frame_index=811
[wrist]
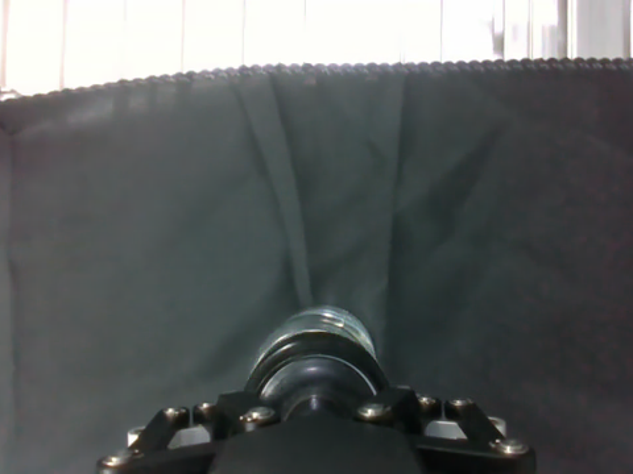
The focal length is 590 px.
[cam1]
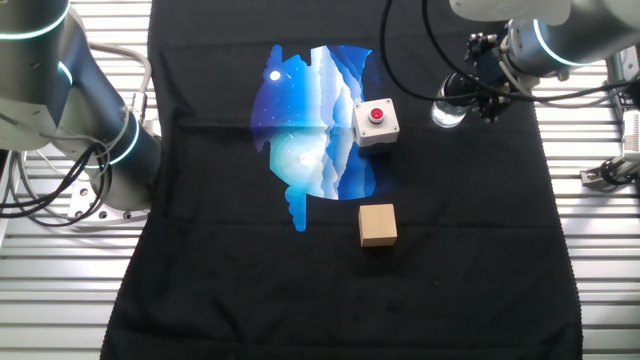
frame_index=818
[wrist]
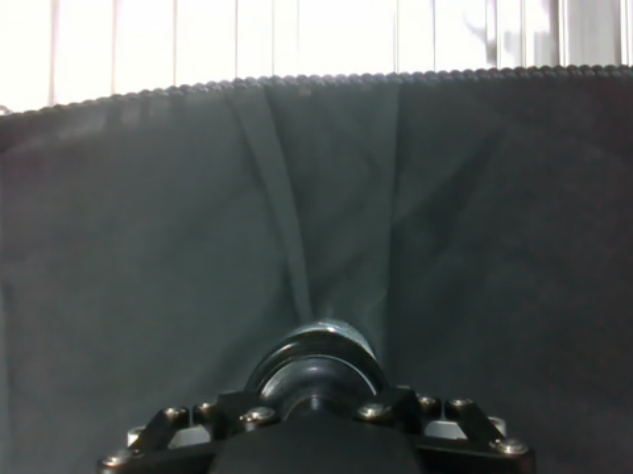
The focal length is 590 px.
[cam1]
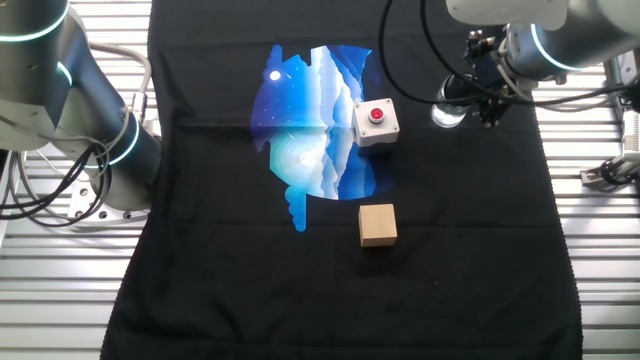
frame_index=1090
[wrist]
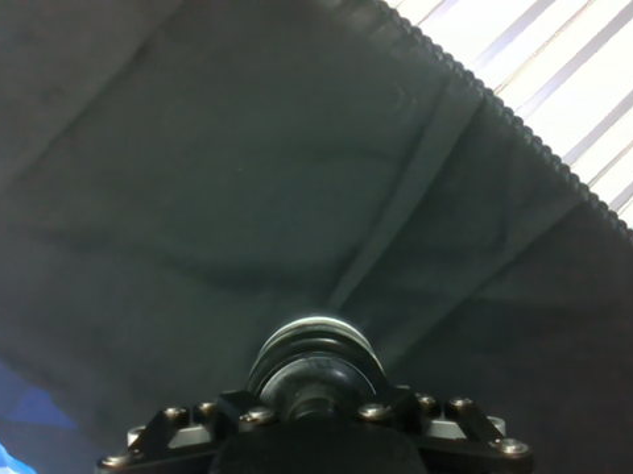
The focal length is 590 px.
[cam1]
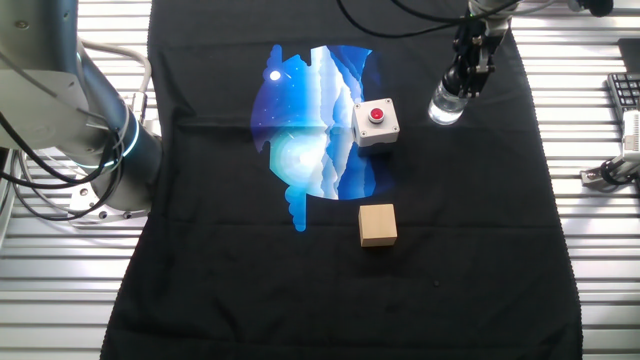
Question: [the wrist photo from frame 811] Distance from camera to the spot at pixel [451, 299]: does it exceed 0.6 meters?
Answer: no

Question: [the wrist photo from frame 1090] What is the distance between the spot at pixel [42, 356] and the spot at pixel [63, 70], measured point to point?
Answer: 0.167 meters

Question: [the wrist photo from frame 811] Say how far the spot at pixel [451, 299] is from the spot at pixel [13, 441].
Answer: 0.286 meters

